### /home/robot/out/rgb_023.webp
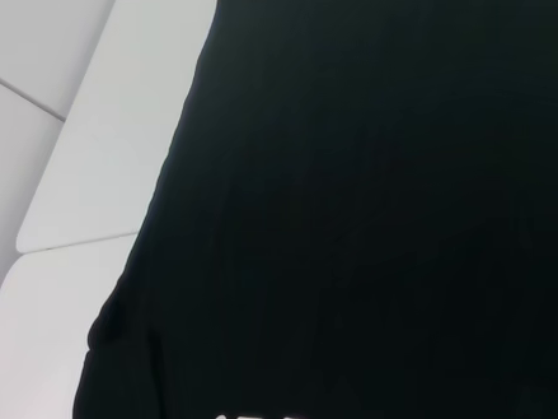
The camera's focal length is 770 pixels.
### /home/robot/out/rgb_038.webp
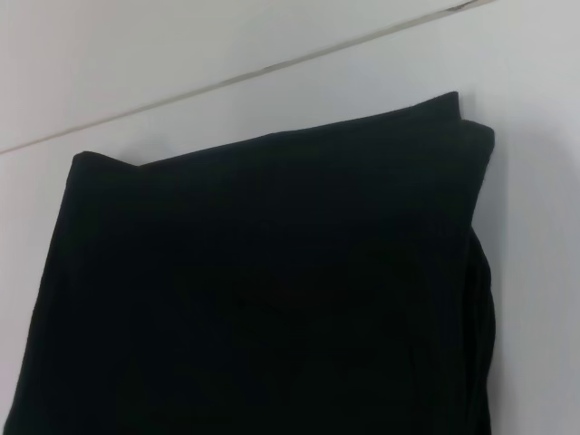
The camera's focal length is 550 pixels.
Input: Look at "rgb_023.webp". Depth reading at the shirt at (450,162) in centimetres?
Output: The camera is 46.6 cm from the shirt at (450,162).
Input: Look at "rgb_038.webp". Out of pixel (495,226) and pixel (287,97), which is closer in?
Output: The nearer one is pixel (495,226).
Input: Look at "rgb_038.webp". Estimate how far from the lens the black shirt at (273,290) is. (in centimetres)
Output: I'd say 27.1 cm.
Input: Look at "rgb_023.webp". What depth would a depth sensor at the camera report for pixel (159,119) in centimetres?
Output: That's 77.6 cm.
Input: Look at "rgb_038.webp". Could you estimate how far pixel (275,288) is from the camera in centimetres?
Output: The depth is 27.1 cm.
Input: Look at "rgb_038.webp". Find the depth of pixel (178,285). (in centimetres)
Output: Somewhere near 30.0 cm.
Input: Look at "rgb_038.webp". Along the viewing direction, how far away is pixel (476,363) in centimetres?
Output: The camera is 21.7 cm from pixel (476,363).
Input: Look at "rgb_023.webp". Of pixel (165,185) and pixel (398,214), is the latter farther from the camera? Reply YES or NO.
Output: NO
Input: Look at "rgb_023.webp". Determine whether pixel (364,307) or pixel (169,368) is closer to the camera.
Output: It's pixel (364,307).
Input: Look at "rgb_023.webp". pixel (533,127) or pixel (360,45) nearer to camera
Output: It's pixel (533,127).
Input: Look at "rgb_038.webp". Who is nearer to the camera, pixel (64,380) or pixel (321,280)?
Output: The closer one is pixel (321,280).
